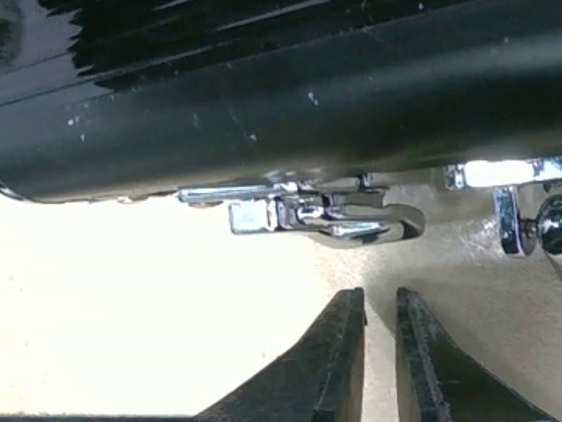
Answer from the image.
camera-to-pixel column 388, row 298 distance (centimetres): 15.4
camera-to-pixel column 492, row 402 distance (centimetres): 8.1
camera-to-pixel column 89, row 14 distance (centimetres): 10.4
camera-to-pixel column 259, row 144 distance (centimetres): 8.7
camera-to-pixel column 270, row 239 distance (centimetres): 17.6
